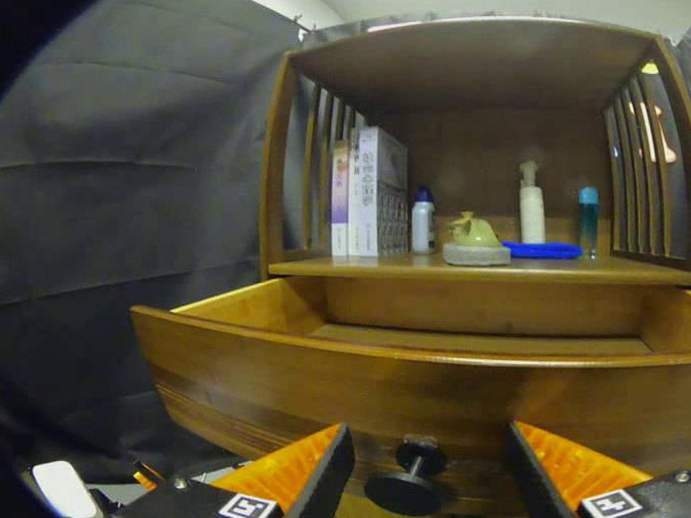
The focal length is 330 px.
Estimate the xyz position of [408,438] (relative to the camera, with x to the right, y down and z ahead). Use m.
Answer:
(0.028, 0.107, 0.147)

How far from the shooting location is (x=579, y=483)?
0.063m

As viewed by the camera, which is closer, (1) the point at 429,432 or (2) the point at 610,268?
(1) the point at 429,432

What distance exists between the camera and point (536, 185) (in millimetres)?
577

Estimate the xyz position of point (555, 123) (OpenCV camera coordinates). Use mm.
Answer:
(416, -347, 544)

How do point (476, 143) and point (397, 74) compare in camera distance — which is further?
point (476, 143)

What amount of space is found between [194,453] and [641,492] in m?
1.262

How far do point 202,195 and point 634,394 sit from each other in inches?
43.51

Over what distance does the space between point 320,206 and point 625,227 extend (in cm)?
55.7

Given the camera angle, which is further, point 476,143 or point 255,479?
point 476,143

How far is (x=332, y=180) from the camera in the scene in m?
0.591

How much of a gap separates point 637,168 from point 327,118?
1.780ft

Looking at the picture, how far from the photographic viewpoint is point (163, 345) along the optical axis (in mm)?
245

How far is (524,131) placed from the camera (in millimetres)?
578

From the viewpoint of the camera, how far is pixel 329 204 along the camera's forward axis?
1.935 ft

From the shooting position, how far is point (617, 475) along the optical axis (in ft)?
0.184

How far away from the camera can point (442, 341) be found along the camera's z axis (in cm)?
42.7
